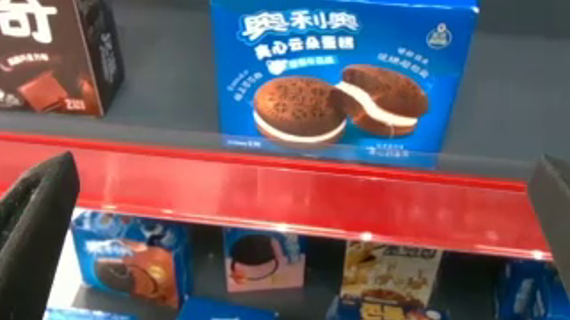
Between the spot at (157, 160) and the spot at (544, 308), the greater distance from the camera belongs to the spot at (544, 308).
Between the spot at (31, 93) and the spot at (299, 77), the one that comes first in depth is the spot at (299, 77).
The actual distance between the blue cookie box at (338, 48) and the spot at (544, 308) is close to 0.430 meters.
